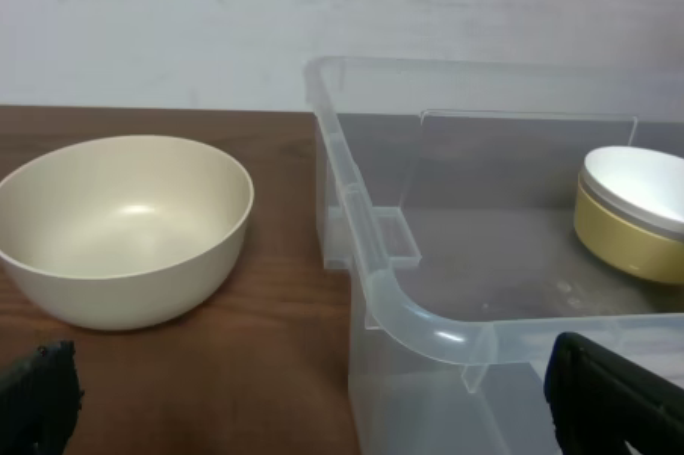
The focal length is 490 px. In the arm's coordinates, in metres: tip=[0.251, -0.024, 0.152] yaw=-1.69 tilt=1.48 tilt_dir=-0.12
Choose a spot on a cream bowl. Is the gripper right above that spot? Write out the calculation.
Cream bowl: at (118, 230)
Spot straight below the gripper: below the image
Error right in the image ≈ -0.126 m
Error up in the image ≈ 0.235 m
Image right, in the arm's axes = (cos(yaw), sin(yaw)) = (cos(-1.69), sin(-1.69)) = (-0.119, -0.993)
Image up, in the arm's axes = (-sin(yaw), cos(yaw)) = (0.993, -0.119)
Move = error right × image right + error up × image up = -0.126 × (-0.119, -0.993) + 0.235 × (0.993, -0.119) = (0.248, 0.097) m
Goal = tip + move = (0.251, -0.024) + (0.248, 0.097) = (0.499, 0.073) m
Distance to move = √(0.248² + 0.097²) = 0.266 m
Lined up (within 0.02 m)? 0.266 ≥ 0.02, so no
